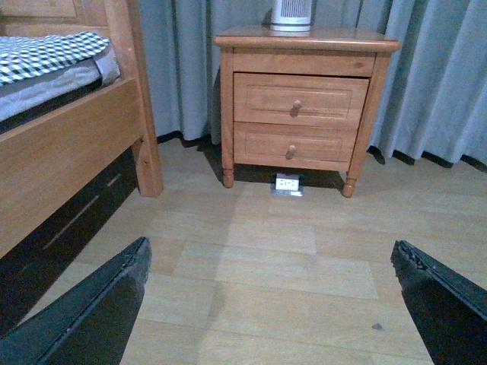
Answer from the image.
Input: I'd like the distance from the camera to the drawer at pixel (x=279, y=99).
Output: 87.1 centimetres
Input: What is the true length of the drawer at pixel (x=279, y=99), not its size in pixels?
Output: 36.4 centimetres
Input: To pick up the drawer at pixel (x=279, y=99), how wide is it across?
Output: 13.9 centimetres
